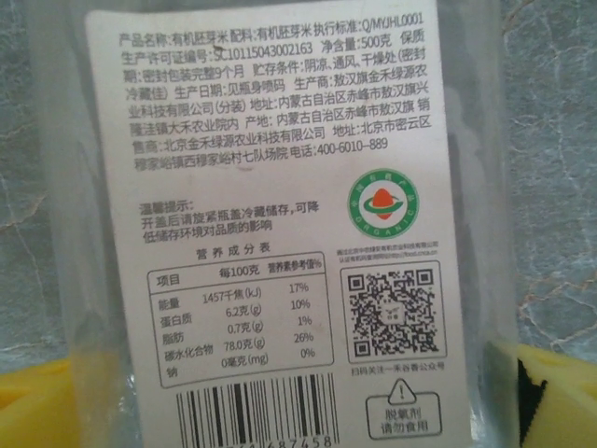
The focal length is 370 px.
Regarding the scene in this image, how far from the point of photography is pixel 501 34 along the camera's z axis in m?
0.116

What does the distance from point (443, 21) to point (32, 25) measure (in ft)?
0.412

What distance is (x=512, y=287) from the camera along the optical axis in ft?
0.402

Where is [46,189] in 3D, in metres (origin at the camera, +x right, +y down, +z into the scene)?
(-0.076, -0.011, 0.112)

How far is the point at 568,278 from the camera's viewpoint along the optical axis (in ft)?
0.404

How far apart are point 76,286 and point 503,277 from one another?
139 mm

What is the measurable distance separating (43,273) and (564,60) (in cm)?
18.0

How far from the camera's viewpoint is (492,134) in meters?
0.118

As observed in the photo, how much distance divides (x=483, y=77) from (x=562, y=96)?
2.7cm

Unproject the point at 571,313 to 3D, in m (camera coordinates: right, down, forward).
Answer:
(0.095, 0.030, 0.124)

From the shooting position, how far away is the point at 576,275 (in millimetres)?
123

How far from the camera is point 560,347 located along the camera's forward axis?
0.410 feet

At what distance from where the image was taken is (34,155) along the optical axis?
11.1 cm

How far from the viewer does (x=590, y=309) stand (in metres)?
0.124
